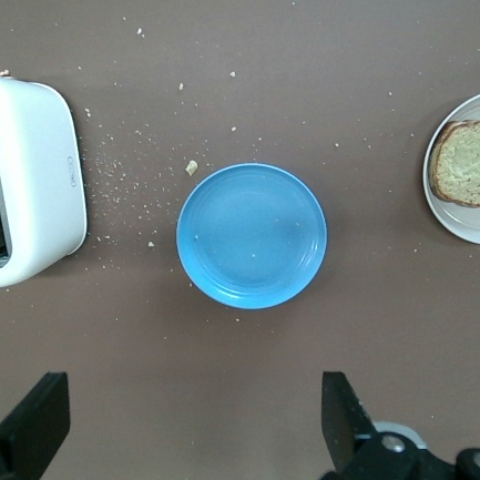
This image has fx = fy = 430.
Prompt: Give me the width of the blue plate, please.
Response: 199 mm.

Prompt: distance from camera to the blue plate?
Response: 587 mm.

